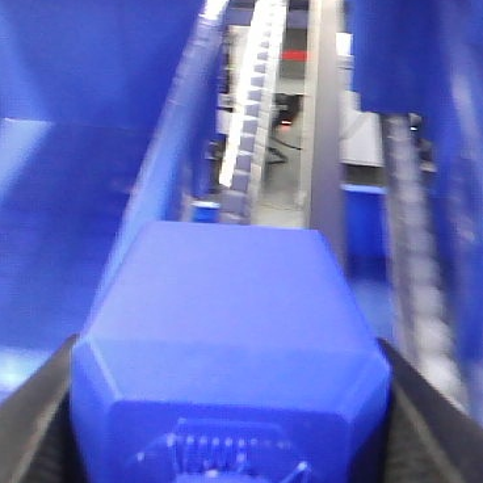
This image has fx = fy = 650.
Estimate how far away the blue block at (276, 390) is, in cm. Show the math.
Physical size ≈ 4.4 cm
Edges: (72, 390), (387, 390)
Size in pixels = 387 - 72 = 315 px
Depth = focal length × physical size / size in pixels = 650 × 4.4 / 315 = 9.1 cm
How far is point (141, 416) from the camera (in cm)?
8.2
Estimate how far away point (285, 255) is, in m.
0.137
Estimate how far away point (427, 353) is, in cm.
48.8
